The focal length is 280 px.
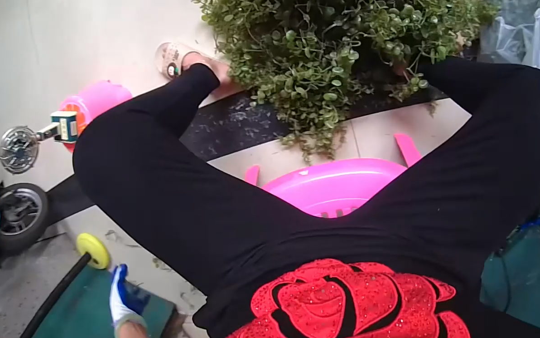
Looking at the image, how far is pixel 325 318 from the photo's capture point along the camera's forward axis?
18.9 cm

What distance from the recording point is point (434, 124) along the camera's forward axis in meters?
0.64

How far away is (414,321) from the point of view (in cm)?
16.0

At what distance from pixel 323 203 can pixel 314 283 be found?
0.798 feet

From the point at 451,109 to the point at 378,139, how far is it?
0.734ft

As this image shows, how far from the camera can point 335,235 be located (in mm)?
319

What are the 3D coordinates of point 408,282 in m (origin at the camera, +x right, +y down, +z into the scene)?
(0.115, 0.093, 0.196)

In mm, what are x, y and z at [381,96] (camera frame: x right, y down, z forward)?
(263, -179, 617)

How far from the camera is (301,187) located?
0.46 m

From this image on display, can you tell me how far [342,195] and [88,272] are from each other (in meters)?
1.22

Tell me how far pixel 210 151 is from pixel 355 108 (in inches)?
16.10

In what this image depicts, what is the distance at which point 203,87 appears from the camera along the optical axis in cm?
53.9

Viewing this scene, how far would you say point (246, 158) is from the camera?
771 millimetres

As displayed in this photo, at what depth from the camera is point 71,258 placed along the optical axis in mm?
1053

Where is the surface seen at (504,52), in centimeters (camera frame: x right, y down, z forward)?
(51.4, -28.9, 41.8)

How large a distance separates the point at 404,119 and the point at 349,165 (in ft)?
1.01

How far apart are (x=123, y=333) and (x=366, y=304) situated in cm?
45.3

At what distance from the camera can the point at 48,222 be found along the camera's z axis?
101.9cm
